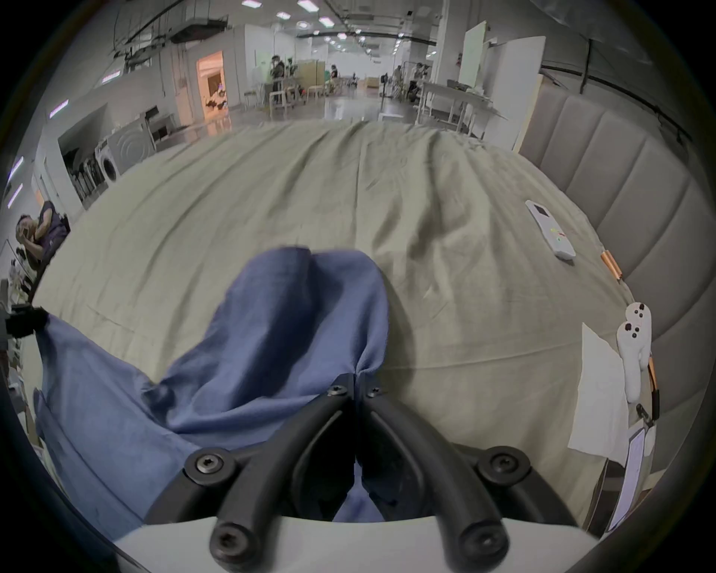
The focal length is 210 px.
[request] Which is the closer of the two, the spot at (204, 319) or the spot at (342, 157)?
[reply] spot at (204, 319)
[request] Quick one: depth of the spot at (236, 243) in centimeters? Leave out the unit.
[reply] 20.1
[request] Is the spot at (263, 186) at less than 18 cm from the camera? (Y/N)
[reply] N.
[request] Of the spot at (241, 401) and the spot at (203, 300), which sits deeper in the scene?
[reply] spot at (203, 300)
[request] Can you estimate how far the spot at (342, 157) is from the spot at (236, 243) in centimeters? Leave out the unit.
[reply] 25.0
